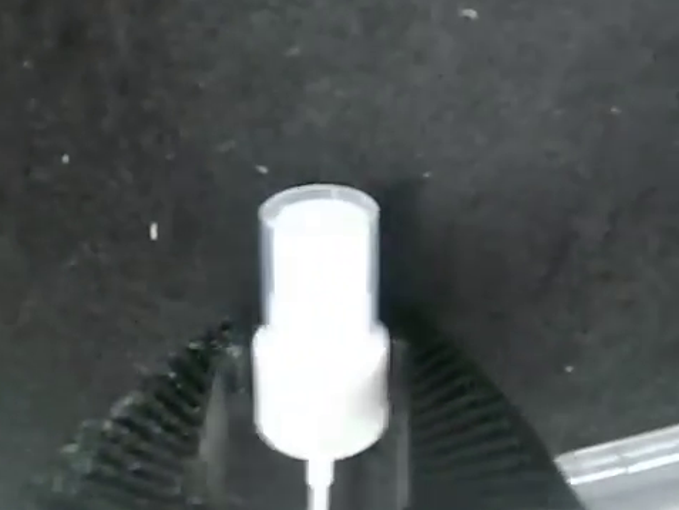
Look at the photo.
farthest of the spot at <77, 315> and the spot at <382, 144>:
The spot at <77, 315>.
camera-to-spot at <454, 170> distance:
4.6 inches.
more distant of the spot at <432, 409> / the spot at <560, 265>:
The spot at <560, 265>.
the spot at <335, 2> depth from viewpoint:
4.0 inches.
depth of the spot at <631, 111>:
4.4 inches.
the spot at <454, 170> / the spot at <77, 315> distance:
3.3 inches.
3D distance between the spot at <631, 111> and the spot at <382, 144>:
1.7 inches.
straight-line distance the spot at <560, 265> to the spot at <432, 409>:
1.7 inches.
